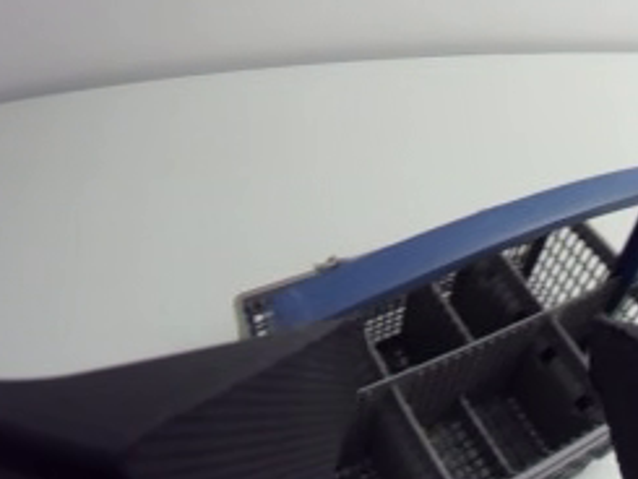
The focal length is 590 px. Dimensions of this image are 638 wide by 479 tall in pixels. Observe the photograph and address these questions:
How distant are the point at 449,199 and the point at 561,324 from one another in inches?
8.83

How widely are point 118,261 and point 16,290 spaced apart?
0.095 metres

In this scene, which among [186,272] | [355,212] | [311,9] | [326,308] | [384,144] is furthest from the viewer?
[311,9]

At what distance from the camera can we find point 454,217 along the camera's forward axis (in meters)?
0.507

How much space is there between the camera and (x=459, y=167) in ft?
1.793

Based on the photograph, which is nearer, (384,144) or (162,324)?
(162,324)

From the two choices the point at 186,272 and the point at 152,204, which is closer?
the point at 186,272

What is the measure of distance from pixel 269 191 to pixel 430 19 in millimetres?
304

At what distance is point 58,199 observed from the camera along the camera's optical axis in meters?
0.514

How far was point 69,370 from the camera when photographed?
0.406 m

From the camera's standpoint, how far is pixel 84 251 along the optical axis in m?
0.477

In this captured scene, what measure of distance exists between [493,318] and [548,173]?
0.256 m

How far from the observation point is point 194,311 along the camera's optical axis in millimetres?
444

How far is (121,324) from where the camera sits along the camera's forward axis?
43.4cm

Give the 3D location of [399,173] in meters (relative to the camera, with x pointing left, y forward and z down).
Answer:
(-0.074, 0.541, -0.061)

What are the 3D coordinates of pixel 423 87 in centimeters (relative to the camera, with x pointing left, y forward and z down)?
(-11.2, 63.0, -16.9)

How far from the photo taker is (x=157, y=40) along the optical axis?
612 millimetres

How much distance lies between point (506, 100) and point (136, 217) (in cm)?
41.2

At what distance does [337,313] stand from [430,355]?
0.162 meters

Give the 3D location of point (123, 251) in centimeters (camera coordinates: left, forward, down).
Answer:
(16.5, 47.8, 1.2)

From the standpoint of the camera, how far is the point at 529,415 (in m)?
0.352

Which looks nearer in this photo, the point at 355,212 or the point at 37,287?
the point at 37,287

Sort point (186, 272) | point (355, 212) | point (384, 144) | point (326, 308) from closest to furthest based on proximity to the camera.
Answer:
point (326, 308) < point (186, 272) < point (355, 212) < point (384, 144)
